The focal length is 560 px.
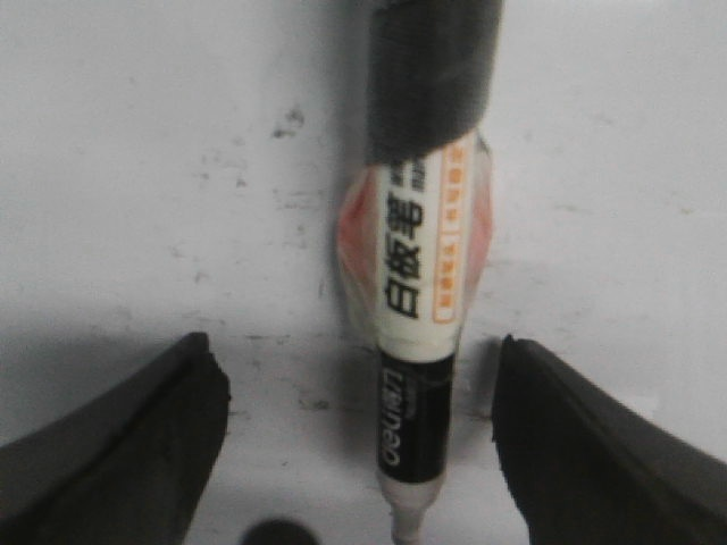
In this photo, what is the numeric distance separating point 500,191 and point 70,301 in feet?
0.319

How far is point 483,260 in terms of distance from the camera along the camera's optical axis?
4.11 inches

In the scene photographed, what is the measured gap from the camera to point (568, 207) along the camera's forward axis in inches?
4.35

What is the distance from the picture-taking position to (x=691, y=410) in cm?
12.9

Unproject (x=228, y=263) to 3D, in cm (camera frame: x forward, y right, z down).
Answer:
(12.0, -2.9, 0.4)

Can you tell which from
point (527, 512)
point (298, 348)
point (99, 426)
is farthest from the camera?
point (298, 348)

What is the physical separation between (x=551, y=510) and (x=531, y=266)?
4.6 centimetres

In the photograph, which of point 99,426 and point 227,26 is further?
point 227,26

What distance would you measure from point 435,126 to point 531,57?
3.1 centimetres

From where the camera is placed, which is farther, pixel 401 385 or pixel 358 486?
pixel 358 486

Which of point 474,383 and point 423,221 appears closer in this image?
point 423,221

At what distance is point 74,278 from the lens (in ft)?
0.407

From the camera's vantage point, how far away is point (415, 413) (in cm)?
10.2

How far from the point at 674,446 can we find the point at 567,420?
0.016 meters

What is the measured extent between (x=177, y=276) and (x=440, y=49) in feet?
0.251

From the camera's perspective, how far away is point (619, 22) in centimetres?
9.6

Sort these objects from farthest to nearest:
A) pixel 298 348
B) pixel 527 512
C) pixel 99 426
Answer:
1. pixel 298 348
2. pixel 527 512
3. pixel 99 426

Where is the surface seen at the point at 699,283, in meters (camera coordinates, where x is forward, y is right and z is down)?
(0.116, 0.069, 0.007)

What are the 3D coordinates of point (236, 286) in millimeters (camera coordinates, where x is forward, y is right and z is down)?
(123, -28, 9)

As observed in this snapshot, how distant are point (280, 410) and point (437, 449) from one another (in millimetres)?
45

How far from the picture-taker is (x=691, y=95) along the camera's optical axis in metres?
0.101

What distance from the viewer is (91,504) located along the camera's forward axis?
6.9cm

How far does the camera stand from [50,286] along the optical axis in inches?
4.93
